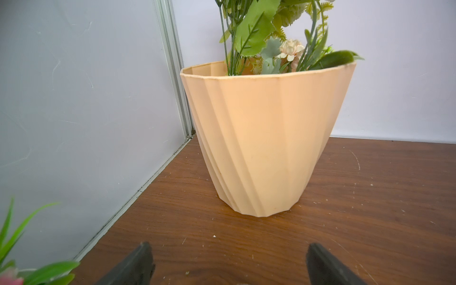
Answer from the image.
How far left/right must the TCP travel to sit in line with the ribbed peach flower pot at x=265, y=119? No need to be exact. Right: 34 mm.
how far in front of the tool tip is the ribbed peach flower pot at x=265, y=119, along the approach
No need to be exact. About 81 mm.
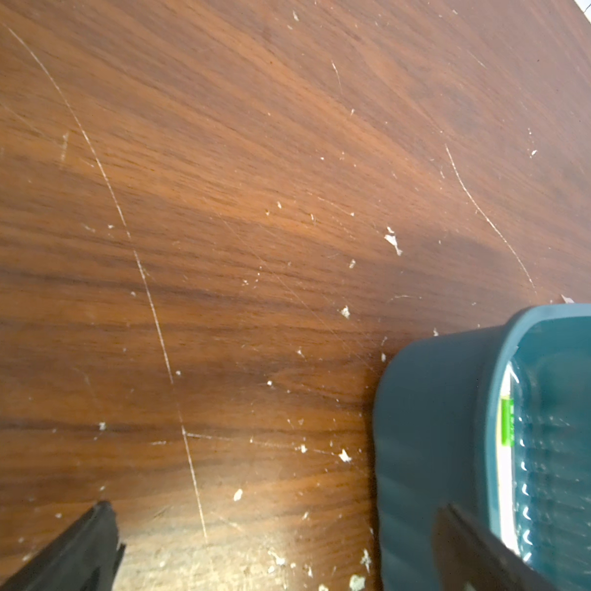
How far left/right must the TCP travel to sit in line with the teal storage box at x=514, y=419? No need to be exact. Right: 160 mm.
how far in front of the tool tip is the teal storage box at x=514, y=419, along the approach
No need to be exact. About 105 mm.
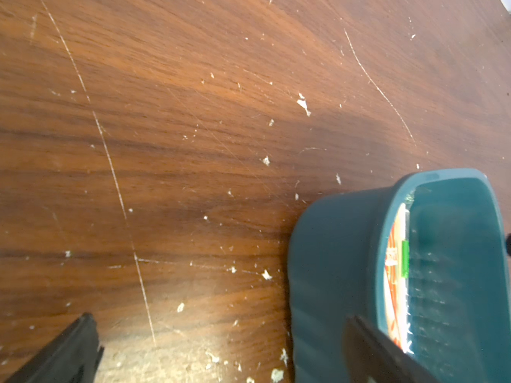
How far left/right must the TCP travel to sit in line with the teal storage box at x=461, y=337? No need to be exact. Right: 192 mm.
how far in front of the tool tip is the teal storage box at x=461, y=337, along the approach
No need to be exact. About 63 mm.
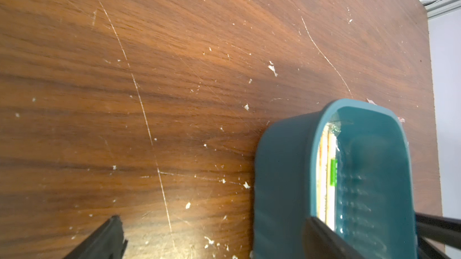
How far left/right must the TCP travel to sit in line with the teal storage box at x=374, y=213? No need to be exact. Right: 168 mm.
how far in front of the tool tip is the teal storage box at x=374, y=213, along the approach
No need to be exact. About 66 mm.
